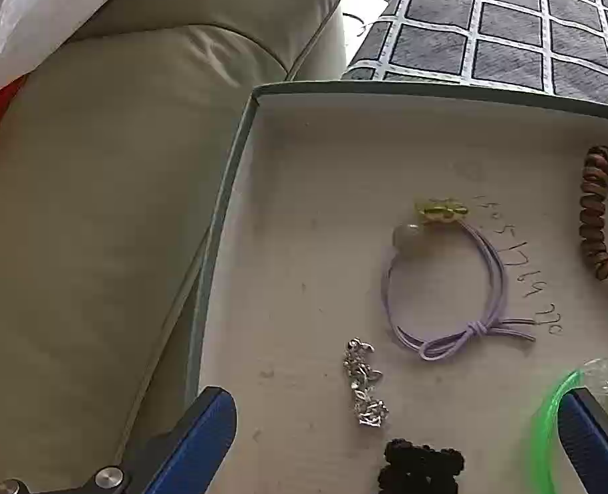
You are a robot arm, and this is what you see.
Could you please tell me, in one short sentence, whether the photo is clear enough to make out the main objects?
Yes, the main objects are easy to make out, though the image is a little soft.
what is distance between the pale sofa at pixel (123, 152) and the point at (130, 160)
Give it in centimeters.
Straight line: 1.3 centimeters.
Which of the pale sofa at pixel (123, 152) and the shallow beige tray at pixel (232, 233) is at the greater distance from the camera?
It's the pale sofa.
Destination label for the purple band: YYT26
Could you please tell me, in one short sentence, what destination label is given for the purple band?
The destination label for the purple band is YYT26.
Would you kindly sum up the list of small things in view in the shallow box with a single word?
Accessories
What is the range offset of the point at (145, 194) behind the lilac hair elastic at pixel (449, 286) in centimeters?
It's 18.7 centimeters deeper.
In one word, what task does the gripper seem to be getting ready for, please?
Picking
